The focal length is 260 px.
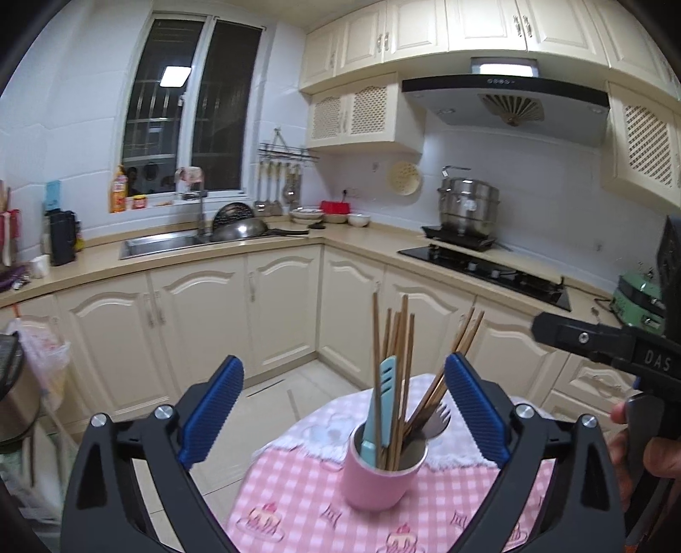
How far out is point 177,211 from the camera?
4.094 feet

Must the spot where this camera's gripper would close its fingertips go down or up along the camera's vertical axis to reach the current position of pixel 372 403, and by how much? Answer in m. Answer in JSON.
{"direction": "down", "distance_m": 0.090}

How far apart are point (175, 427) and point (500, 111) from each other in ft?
4.495

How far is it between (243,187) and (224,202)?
185 millimetres

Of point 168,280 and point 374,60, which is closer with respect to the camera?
point 168,280

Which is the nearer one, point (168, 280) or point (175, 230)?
point (168, 280)

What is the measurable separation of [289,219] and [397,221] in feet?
2.407

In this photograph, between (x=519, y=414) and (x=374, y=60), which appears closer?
(x=519, y=414)

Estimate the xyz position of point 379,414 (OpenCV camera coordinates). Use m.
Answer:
(0.037, 0.131, 0.240)

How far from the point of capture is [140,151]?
1.004 metres

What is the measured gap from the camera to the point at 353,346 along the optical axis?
1.345 metres

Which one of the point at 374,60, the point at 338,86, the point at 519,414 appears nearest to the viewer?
the point at 519,414

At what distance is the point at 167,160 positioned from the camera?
3.781ft

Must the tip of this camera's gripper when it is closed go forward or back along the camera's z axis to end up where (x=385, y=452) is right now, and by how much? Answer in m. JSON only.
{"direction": "forward", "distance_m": 0.108}

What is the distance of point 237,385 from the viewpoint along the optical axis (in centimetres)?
10.5

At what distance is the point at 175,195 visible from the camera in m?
1.243

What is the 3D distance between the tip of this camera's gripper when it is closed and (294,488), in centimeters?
25.7

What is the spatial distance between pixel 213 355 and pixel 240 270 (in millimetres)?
420

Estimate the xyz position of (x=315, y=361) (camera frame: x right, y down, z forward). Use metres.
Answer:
(-0.174, 0.485, 1.606)

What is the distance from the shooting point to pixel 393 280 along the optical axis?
1.080 meters

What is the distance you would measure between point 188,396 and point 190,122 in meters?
1.709

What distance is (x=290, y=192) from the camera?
5.656ft

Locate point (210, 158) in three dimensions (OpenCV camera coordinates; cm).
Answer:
(-82.5, -78.5, 134.9)

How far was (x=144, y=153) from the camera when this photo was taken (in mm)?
1032

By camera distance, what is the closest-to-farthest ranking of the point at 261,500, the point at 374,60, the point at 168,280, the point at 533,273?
the point at 261,500 → the point at 533,273 → the point at 168,280 → the point at 374,60

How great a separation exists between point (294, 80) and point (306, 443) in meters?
2.012

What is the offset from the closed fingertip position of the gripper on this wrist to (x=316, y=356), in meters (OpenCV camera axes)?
(-0.169, 0.412, 1.461)
